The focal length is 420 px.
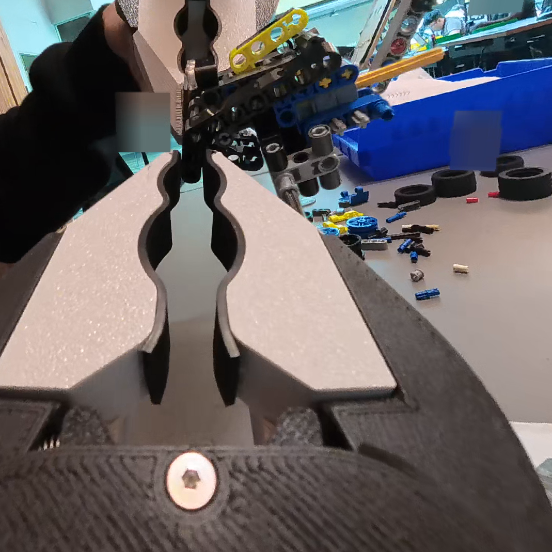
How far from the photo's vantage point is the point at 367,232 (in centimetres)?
45.2

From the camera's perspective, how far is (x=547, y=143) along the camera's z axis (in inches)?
24.36

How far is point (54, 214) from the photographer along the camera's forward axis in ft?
1.174

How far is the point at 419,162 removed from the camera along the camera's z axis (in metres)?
0.617

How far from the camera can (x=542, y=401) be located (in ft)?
0.813

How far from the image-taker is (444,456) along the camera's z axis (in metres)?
0.068

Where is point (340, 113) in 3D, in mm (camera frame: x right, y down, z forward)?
(22, -60, 147)

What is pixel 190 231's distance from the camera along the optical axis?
1.972 feet

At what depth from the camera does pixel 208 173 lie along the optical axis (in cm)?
11.9

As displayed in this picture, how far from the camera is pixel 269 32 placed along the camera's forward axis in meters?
0.136
